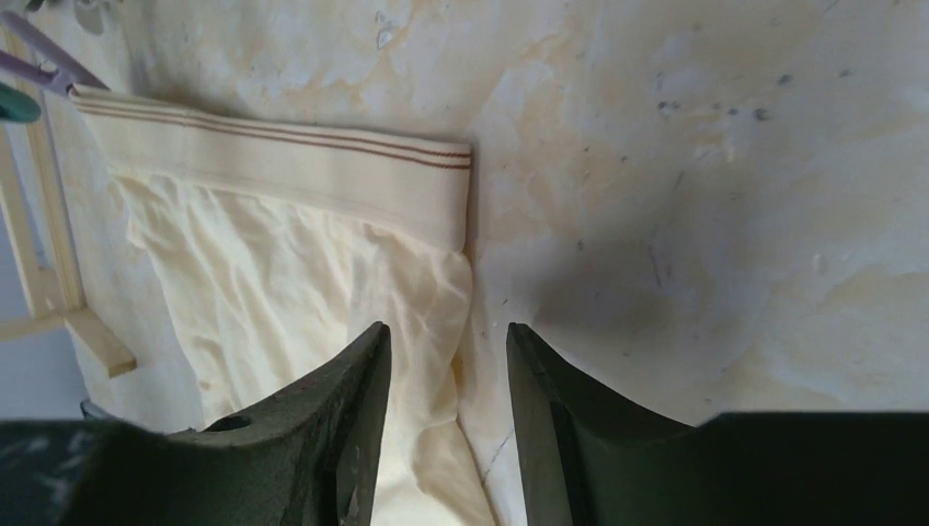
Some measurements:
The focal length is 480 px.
<question>How far must I push the gripper forward so the fingertips line up with the purple clip? Tell me briefly.</question>
<answer>6.5 in more.</answer>
<question>Align with the purple clip: left or right? Answer in a sentence.</question>
<answer>It's left for the purple clip.</answer>
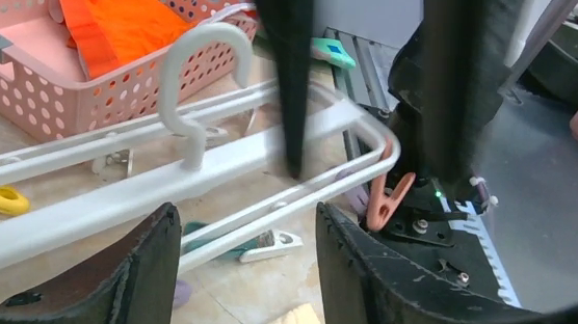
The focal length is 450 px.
<question>How far must I push the gripper forward so the fingertips line up with the white clip located at <280, 243>? Tell me briefly.</question>
<answer>3.5 in more.</answer>
<question>Align with the white clip located at <280, 243>: left or right? Answer in a sentence.</question>
<answer>It's right for the white clip located at <280, 243>.</answer>
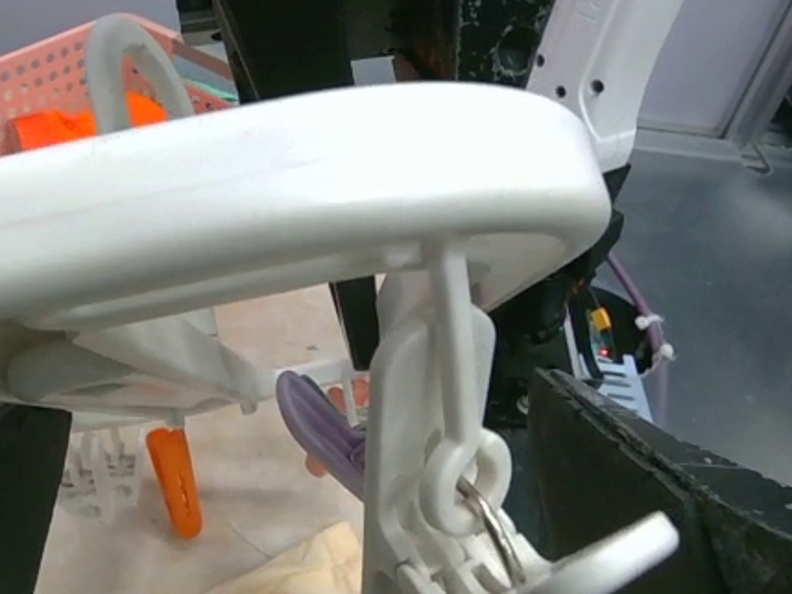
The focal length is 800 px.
<question>Align with the white clip located at <460, 587>: left or right? Answer in a sentence.</question>
<answer>It's right for the white clip located at <460, 587>.</answer>
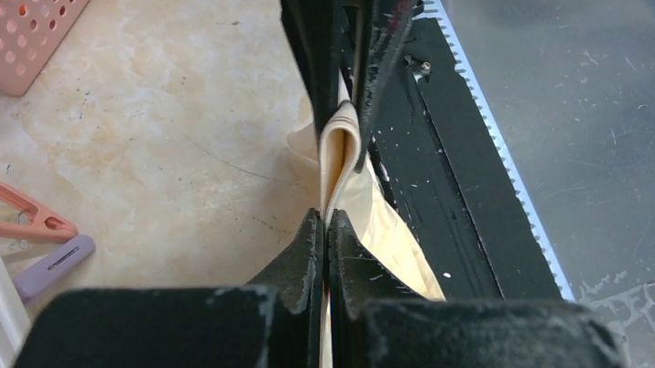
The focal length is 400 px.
<question>Align with the pink basket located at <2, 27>: left or right? Answer in a sentence.</question>
<answer>It's left for the pink basket.</answer>
